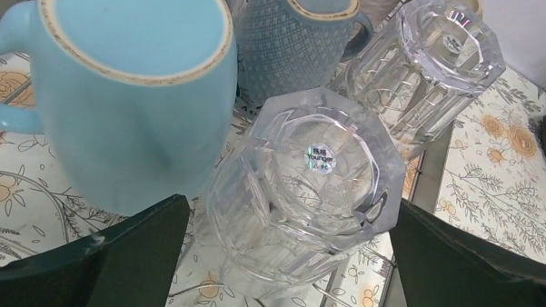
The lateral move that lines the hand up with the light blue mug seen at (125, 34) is 1.9 inches to the left.
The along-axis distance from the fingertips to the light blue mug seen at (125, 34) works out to 0.7 inches.
